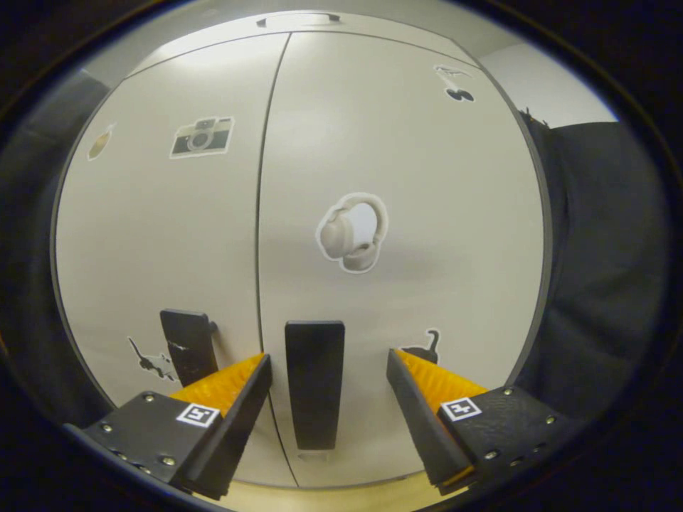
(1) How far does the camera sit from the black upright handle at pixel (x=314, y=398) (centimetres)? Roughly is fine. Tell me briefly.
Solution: 13 cm.
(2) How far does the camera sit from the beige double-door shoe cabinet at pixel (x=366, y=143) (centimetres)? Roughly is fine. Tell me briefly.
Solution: 13 cm.
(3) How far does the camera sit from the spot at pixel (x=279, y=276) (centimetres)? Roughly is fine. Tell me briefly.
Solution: 13 cm.
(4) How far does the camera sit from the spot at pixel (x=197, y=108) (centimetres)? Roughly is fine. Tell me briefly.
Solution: 11 cm.
